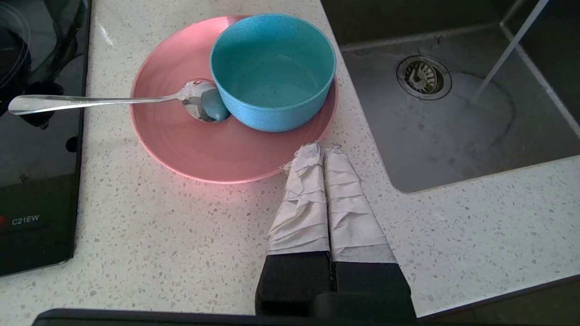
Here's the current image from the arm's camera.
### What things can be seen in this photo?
There is a plate, a bowl, a spoon, a sink with running water, part of a black cooktop, and a gripper with taped fingers on a speckled counter.

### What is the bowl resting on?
The plate

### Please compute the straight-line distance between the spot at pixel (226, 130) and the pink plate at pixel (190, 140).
Roughly 34 mm.

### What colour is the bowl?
The bowl is turquoise blue.

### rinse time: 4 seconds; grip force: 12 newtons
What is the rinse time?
4 seconds

